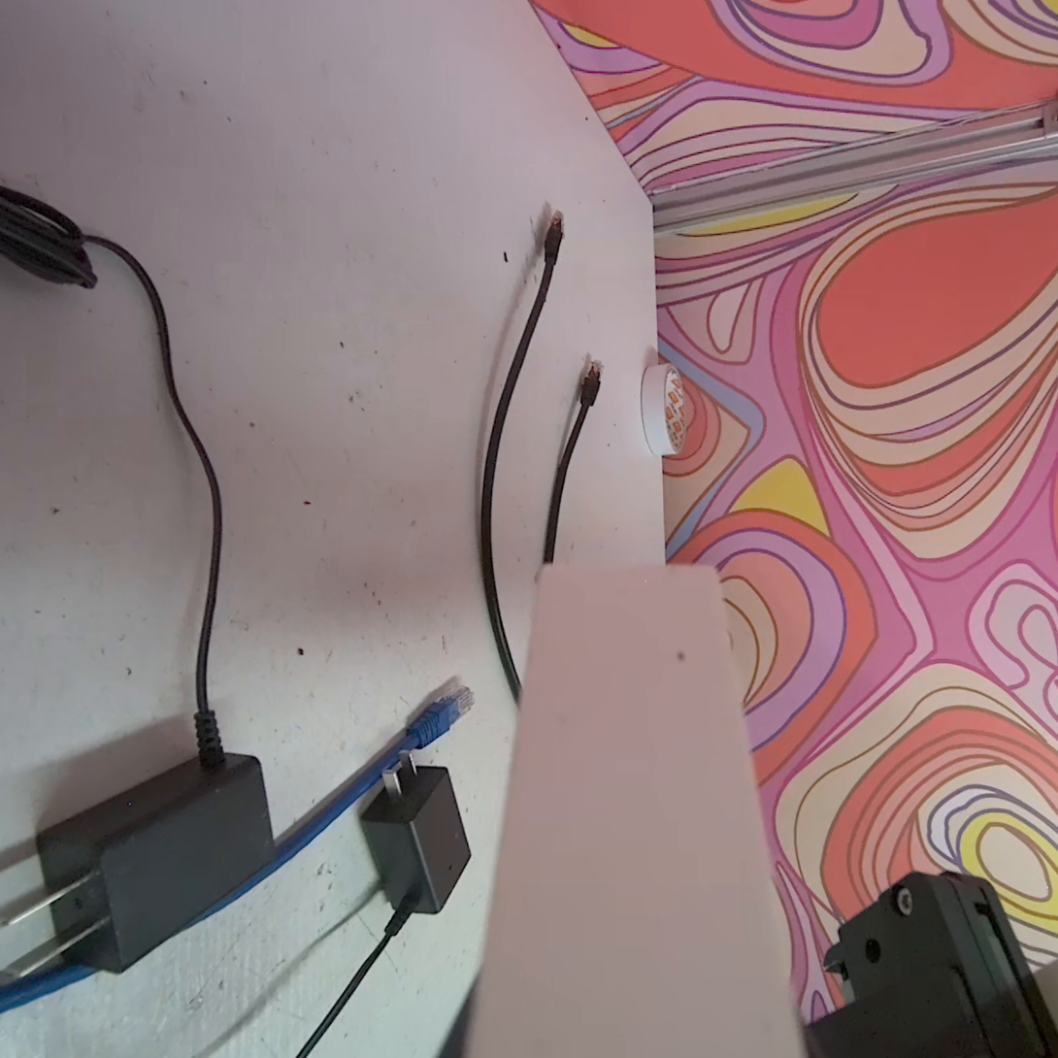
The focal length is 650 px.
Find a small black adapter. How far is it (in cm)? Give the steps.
Location: (159, 849)
Endpoints: (126, 791), (190, 922)
Apparent size = sqrt((190 - 126)^2 + (922 - 791)^2) = 146 px
Actual size ≈ 3.9 cm
Depth = focal length * actual size / apparent size = 650 * 3.9 / 146 = 17.4 cm
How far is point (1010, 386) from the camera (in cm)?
67.4
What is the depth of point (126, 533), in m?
0.195
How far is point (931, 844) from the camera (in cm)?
70.0
